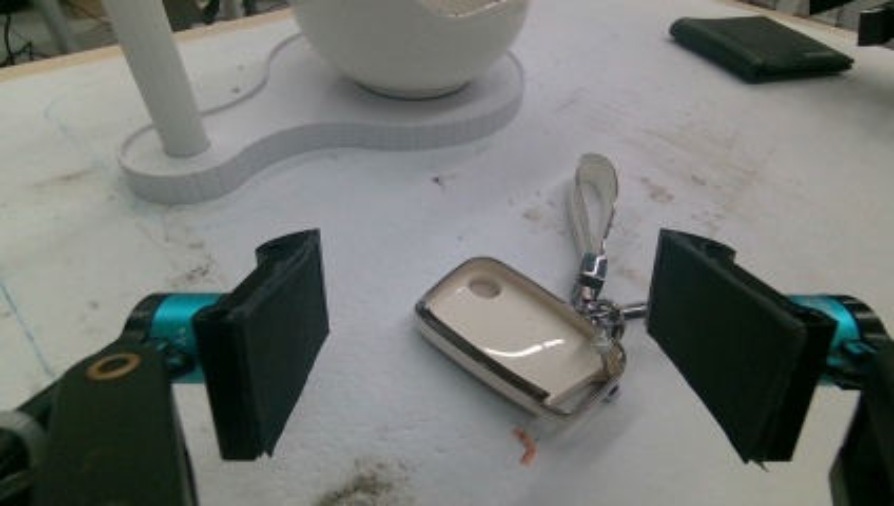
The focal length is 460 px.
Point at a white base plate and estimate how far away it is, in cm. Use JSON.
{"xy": [306, 110], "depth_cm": 24.9}
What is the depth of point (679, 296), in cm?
9.4
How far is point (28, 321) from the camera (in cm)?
15.9
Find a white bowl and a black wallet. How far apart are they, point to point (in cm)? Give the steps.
White bowl: at (412, 47), depth ~ 22.1 cm
Black wallet: at (764, 51), depth ~ 36.4 cm
Difference in the image plane ~ 27.8 cm
Depth difference = 36.4 - 22.1 = 14.3 cm
Distance = sqrt(difference in the image plane**2 + depth difference**2) = sqrt(27.8**2 + 14.3**2) = 31.3 cm
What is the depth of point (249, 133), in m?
0.230
